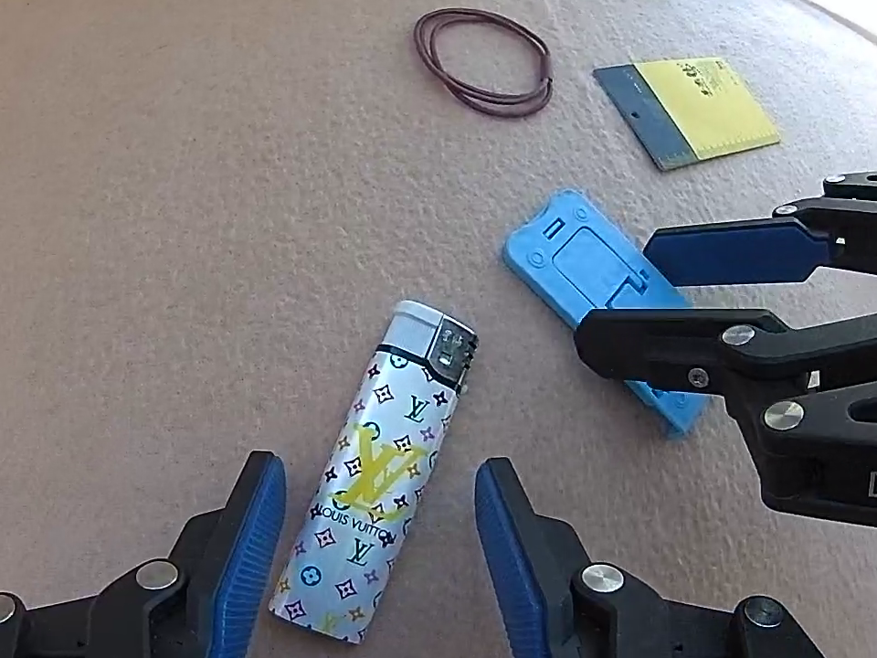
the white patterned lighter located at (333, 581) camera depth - 5.0 in.
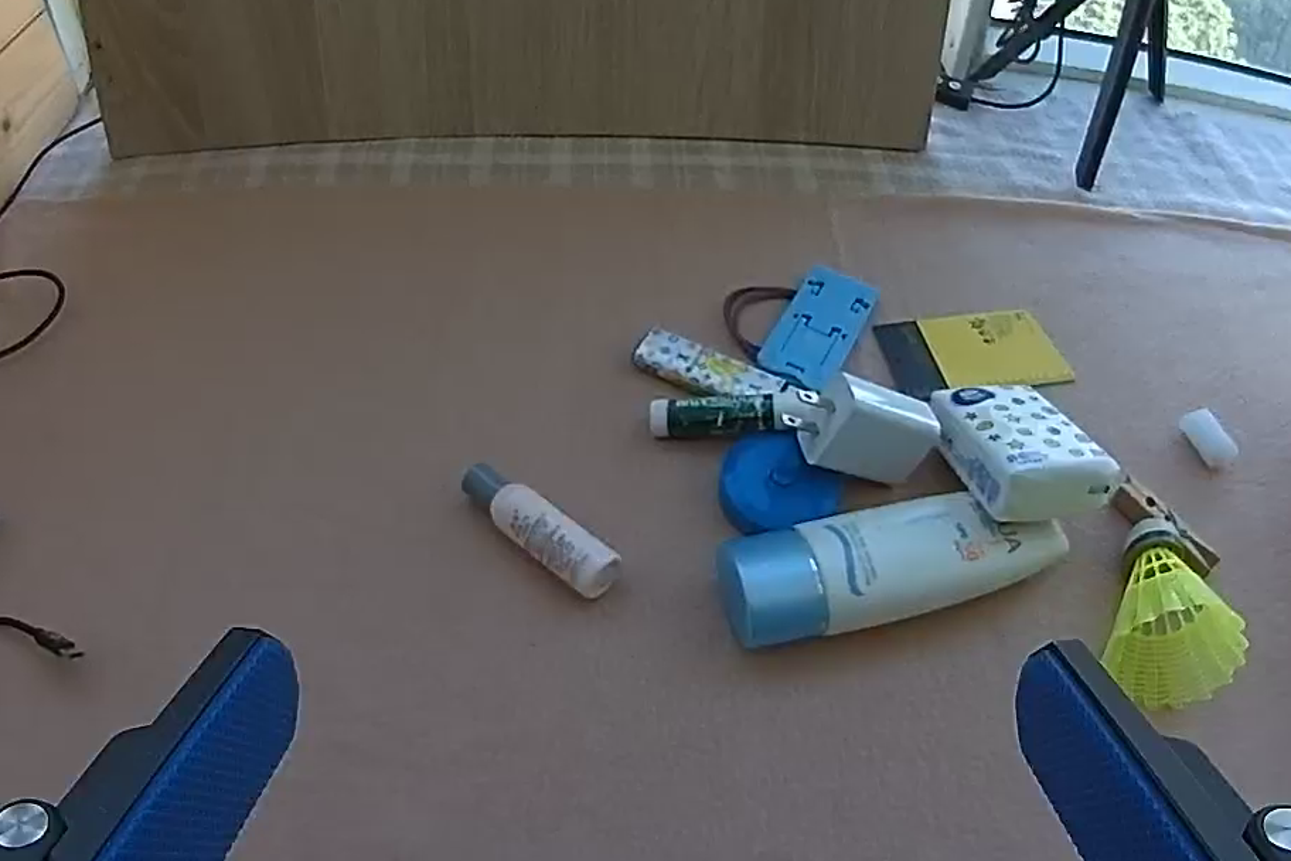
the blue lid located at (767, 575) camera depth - 12.9 in.
